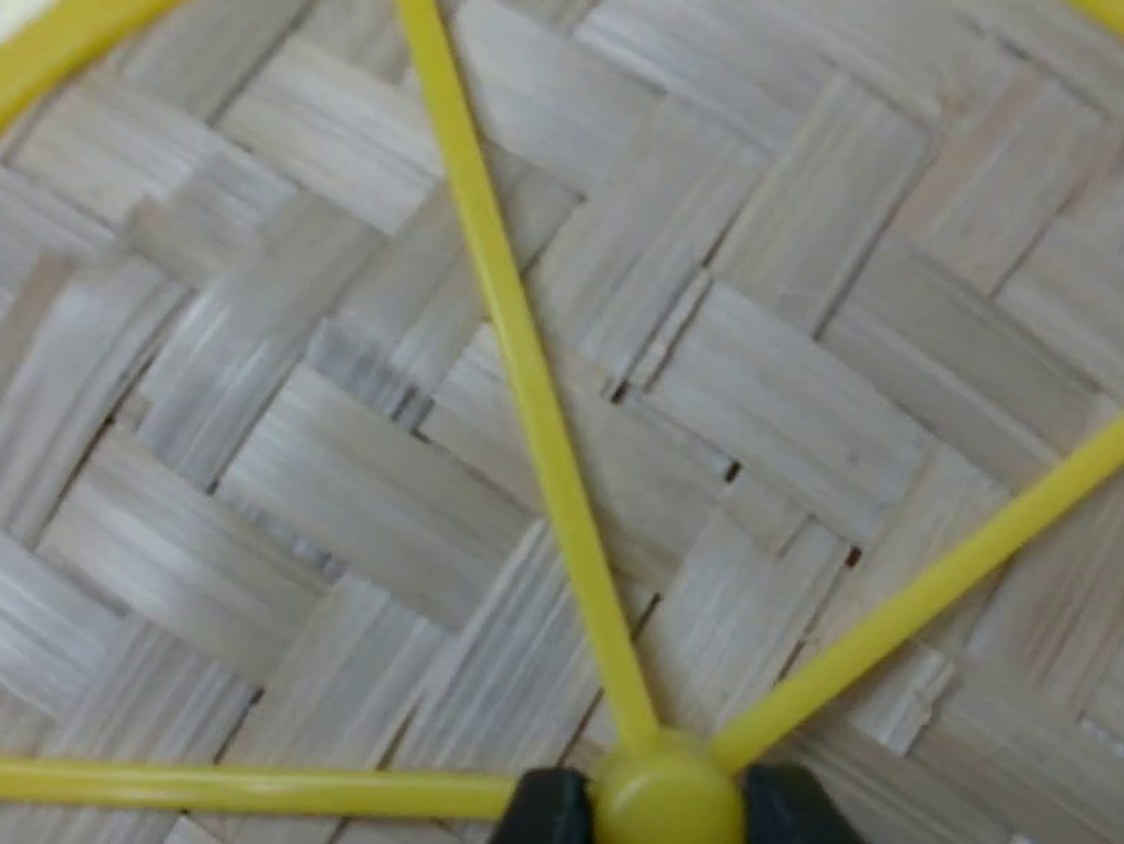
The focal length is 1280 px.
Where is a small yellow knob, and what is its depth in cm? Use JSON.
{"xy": [667, 795], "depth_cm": 10.7}
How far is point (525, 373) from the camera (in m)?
0.128
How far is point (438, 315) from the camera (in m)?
0.130
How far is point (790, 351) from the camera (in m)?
0.132
